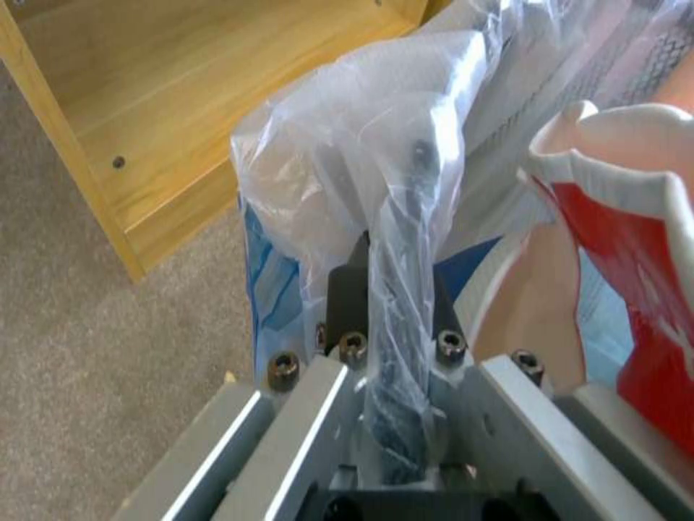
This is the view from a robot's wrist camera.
How much depth separates pixel [377, 290] from pixel [157, 336]? approx. 12.8 inches
From the camera, how far is pixel [611, 450]? approx. 2.8 inches
Which one's further back, pixel [347, 98] or pixel [296, 457]? pixel [347, 98]
How far away from the viewer does pixel [565, 475] sit? approx. 2.5 inches
how far apart pixel [347, 98] and pixel [377, 290] approx. 2.4 inches
